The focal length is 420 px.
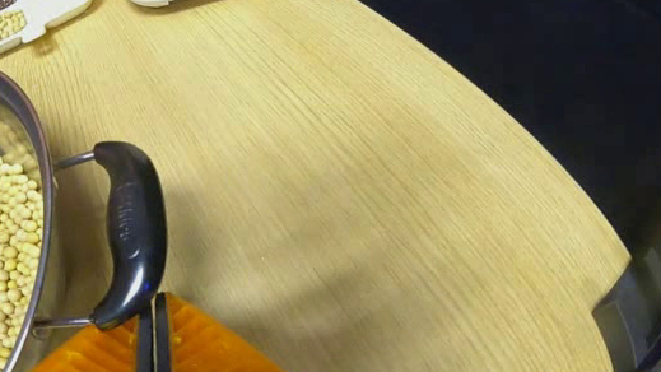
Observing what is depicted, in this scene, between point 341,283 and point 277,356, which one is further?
point 341,283

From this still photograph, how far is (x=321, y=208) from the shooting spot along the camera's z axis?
20.5 centimetres

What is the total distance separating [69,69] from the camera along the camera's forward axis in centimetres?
24.0

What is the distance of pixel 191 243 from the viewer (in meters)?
0.186

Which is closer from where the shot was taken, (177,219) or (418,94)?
(177,219)

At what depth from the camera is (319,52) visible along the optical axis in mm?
265

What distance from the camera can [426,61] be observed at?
27.0 cm

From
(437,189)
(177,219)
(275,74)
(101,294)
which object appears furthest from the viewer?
(275,74)

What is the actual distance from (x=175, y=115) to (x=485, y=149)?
0.628ft

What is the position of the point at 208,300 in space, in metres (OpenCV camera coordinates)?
(-0.050, 0.059, 0.173)

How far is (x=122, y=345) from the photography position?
0.101 m

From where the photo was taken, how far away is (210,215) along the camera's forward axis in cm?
19.6

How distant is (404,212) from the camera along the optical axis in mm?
209

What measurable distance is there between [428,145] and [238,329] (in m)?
0.148

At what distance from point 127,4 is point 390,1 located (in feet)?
1.910

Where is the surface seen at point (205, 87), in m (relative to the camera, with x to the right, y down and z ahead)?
(-0.077, -0.071, 0.241)

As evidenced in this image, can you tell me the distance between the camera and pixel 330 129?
232 millimetres

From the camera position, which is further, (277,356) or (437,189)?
(437,189)

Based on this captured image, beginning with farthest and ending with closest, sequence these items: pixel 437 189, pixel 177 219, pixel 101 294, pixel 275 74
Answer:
pixel 275 74 > pixel 437 189 > pixel 177 219 > pixel 101 294

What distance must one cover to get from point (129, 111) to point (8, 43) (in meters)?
0.156

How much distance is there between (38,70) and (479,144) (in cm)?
31.8

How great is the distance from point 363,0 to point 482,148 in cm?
65.3

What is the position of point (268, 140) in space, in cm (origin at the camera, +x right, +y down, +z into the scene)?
(-3.5, -2.8, 22.3)
